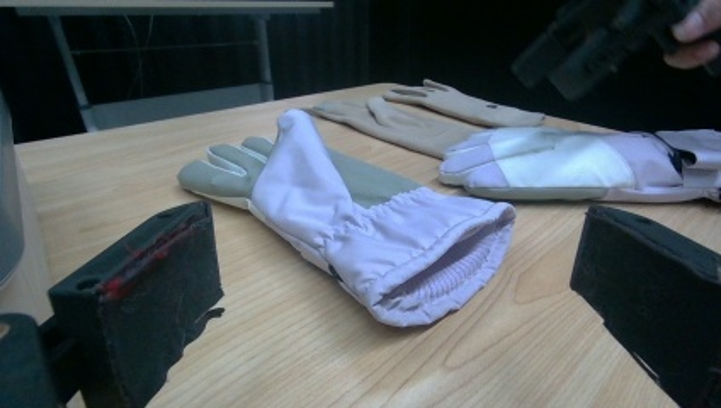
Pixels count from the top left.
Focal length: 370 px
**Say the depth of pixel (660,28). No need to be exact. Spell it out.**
two hundred thirty-three millimetres

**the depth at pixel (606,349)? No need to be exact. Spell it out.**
one hundred sixty-two millimetres

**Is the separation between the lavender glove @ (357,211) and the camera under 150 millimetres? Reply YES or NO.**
NO

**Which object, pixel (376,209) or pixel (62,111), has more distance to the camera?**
pixel (62,111)

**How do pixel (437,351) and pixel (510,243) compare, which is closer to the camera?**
pixel (437,351)

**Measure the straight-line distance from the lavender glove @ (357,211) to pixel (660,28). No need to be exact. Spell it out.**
two hundred twenty-six millimetres

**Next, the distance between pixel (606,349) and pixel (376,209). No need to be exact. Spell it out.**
one hundred twenty-seven millimetres

